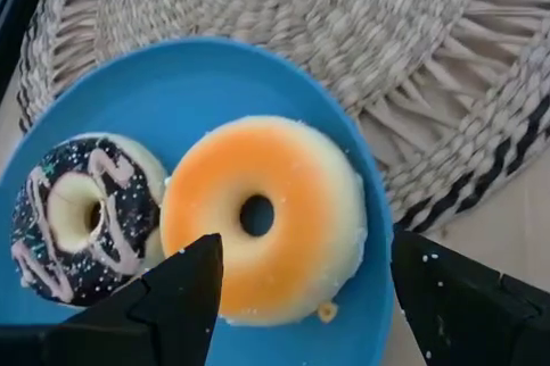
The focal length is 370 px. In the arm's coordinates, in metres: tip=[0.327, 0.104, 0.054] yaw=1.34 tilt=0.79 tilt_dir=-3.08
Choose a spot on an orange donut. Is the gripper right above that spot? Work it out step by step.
Orange donut: at (262, 218)
Spot straight below the gripper: (314, 251)
Gap right in the image ≈ -0.022 m
Gap up in the image ≈ 0.016 m
Image right, in the arm's axes = (cos(yaw), sin(yaw)) = (cos(1.34), sin(1.34)) = (0.229, 0.973)
Image up, in the arm's axes = (-sin(yaw), cos(yaw)) = (-0.973, 0.229)
Move = gap right · image right + gap up · image up = -0.022 · (0.229, 0.973) + 0.016 · (-0.973, 0.229) = (-0.021, -0.018) m
Goal = tip + move = (0.327, 0.104) + (-0.021, -0.018) = (0.306, 0.086) m
Distance to move = √((-0.021)² + (-0.018)²) = 0.028 m
Lined up (within 0.02 m)? 0.028 ≥ 0.02, so no
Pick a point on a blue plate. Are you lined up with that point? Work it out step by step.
Blue plate: at (188, 82)
Spot straight below the gripper: (314, 251)
Gap right in the image ≈ -0.061 m
Gap up in the image ≈ 0.089 m
Image right, in the arm's axes = (cos(yaw), sin(yaw)) = (cos(1.34), sin(1.34)) = (0.229, 0.973)
Image up, in the arm's axes = (-sin(yaw), cos(yaw)) = (-0.973, 0.229)
Move = gap right · image right + gap up · image up = -0.061 · (0.229, 0.973) + 0.089 · (-0.973, 0.229) = (-0.101, -0.039) m
Goal = tip + move = (0.327, 0.104) + (-0.101, -0.039) = (0.226, 0.065) m
Distance to move = √((-0.101)² + (-0.039)²) = 0.108 m
Lined up (within 0.02 m)? 0.108 ≥ 0.02, so no
